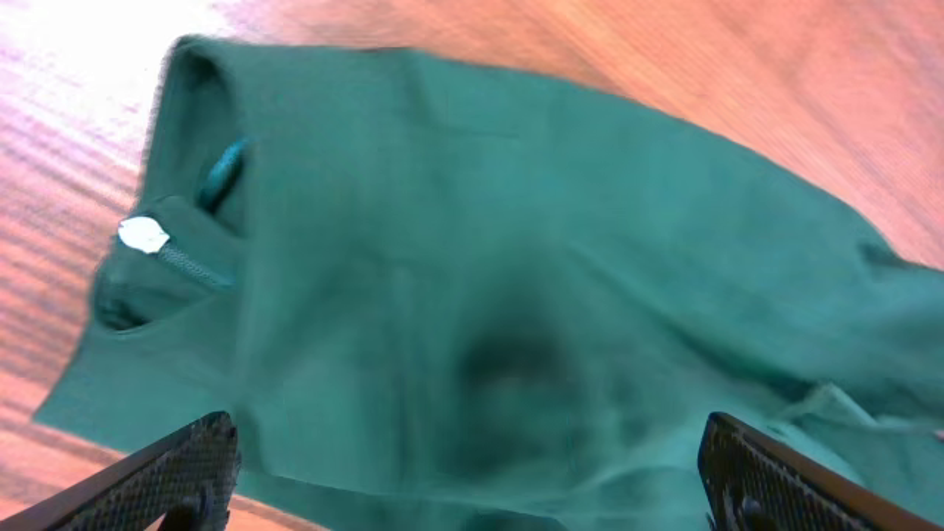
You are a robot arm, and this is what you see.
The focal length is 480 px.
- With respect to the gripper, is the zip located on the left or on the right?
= left
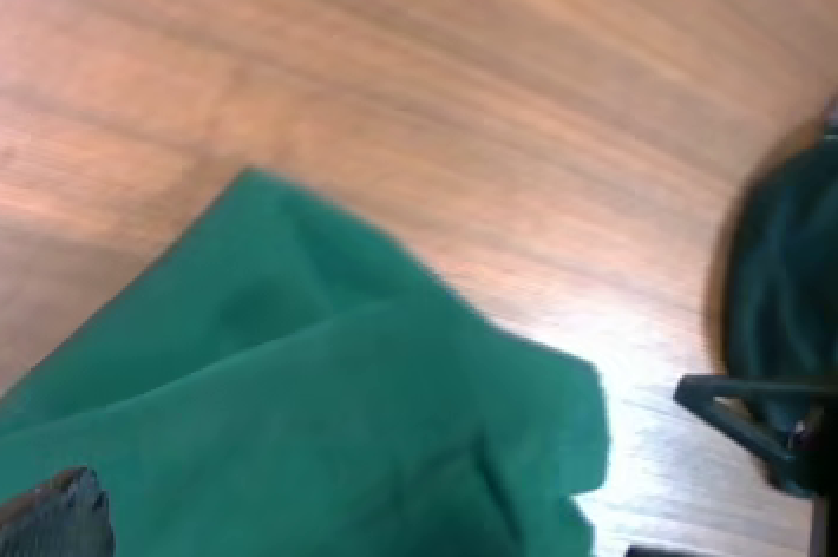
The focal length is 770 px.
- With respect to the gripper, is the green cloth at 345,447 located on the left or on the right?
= left
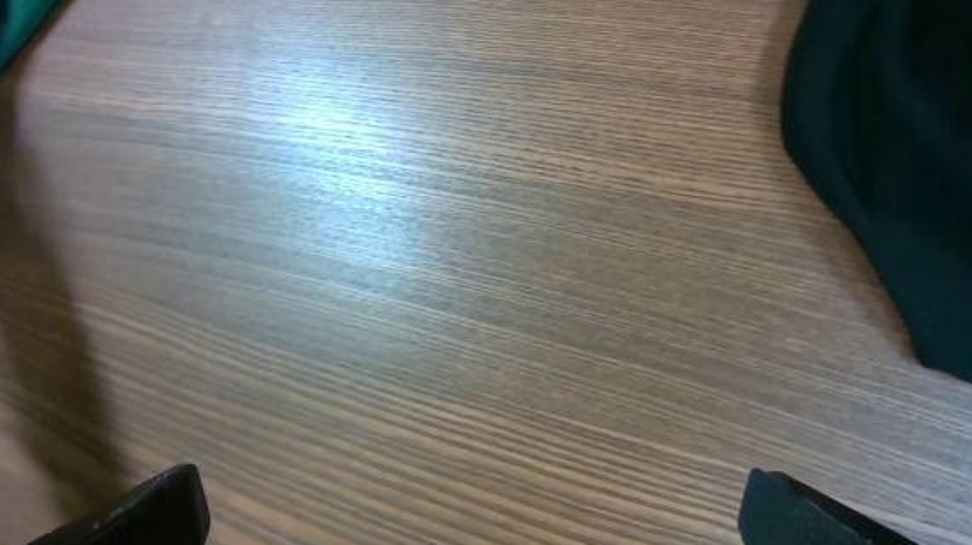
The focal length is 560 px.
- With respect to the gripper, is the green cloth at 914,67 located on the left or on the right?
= right
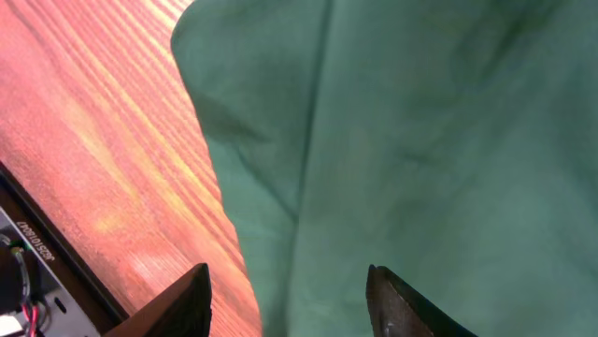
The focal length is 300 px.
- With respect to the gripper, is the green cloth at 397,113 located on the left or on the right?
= right
